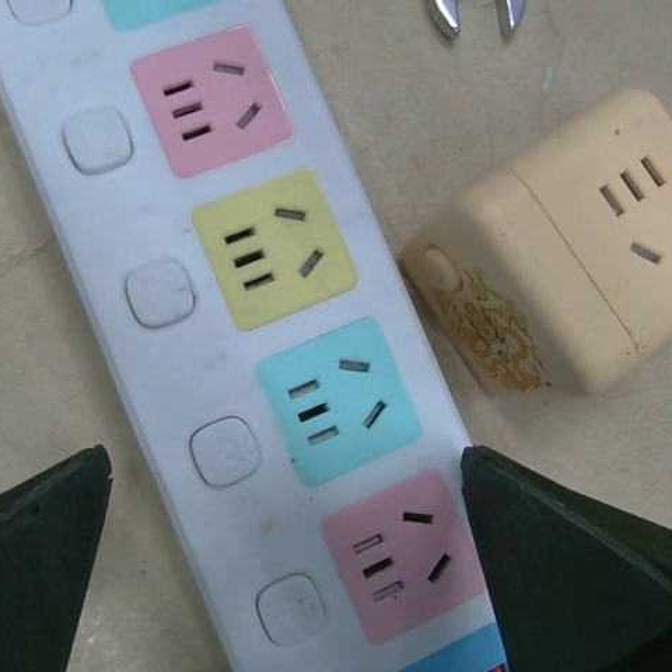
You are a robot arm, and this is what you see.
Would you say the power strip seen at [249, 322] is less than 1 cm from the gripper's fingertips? no
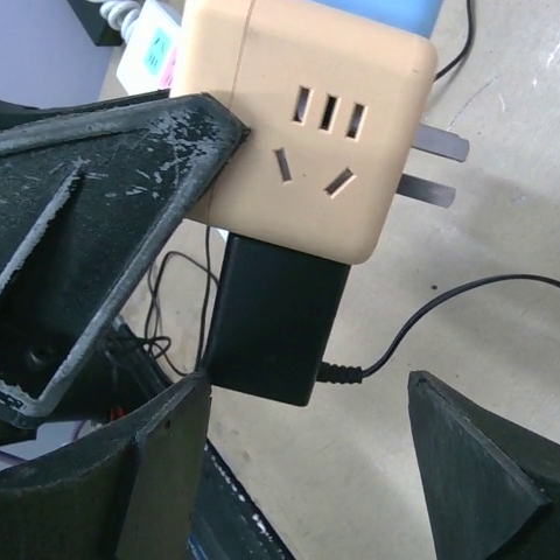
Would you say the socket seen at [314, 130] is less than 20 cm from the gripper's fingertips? yes
